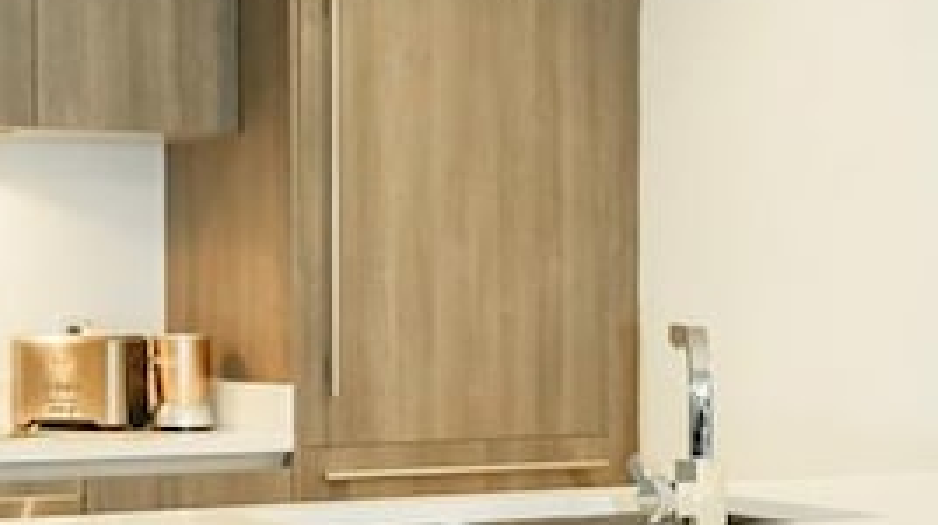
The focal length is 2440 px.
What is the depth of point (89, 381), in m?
5.41
